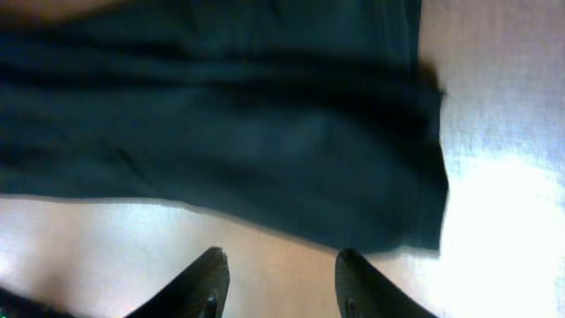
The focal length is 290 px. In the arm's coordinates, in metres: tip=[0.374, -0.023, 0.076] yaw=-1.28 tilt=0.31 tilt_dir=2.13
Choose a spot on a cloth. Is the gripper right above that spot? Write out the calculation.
Cloth: at (244, 107)
Going straight down, the gripper lands at: (319, 161)
Gap right in the image ~ -0.043 m
Gap up in the image ~ 0.025 m
Image right, in the arm's axes = (cos(yaw), sin(yaw)) = (cos(-1.28), sin(-1.28)) = (0.287, -0.958)
Image up, in the arm's axes = (-sin(yaw), cos(yaw)) = (0.958, 0.287)
Move = gap right * image right + gap up * image up = -0.043 * (0.287, -0.958) + 0.025 * (0.958, 0.287) = (0.012, 0.048) m
Target = tip + move = (0.374, -0.023) + (0.012, 0.048) = (0.386, 0.025) m
Distance to move = sqrt(0.012**2 + 0.048**2) = 0.049 m
Lined up (within 0.02 m)? 0.049 >= 0.02, so no
